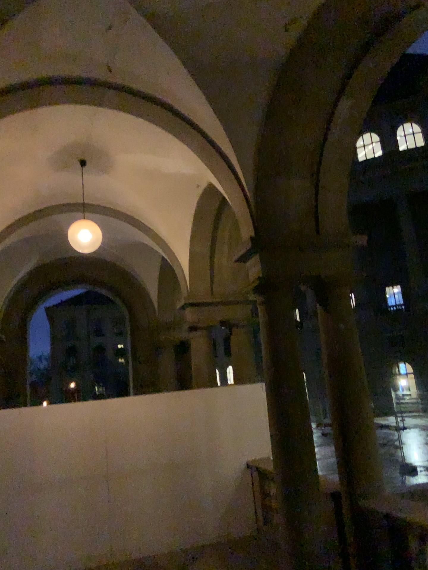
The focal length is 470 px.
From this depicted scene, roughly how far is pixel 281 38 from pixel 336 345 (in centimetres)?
287

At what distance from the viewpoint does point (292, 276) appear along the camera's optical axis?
472 cm

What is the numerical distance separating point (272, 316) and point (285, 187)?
1335mm

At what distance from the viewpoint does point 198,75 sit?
4.25 m

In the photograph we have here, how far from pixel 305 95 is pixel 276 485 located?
141 inches

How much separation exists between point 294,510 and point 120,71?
4.30 m

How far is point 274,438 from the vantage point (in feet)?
14.2

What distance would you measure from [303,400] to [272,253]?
57.0 inches

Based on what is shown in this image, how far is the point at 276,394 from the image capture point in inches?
174

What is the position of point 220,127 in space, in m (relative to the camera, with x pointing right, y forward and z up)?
(0.07, 4.60, 1.47)

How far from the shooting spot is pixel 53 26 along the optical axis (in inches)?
150

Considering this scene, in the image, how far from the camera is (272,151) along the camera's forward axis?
4664 millimetres

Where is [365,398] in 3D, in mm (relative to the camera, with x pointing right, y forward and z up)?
(1487, 4629, -1168)

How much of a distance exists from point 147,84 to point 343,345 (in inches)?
125

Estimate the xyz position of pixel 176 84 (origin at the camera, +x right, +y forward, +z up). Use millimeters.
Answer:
(-341, 4383, 1795)

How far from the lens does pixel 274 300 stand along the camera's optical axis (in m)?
4.59

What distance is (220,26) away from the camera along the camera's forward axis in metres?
3.82

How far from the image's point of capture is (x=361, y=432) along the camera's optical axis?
4.50 m

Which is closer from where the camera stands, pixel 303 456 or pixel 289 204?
pixel 303 456
